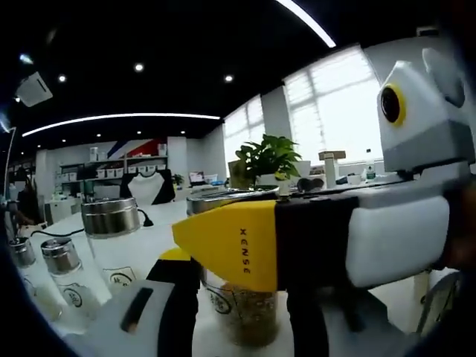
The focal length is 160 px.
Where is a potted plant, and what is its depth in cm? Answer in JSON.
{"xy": [268, 160], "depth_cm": 86.0}
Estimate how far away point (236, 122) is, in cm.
394.0
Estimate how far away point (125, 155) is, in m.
3.869
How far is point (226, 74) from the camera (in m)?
2.645
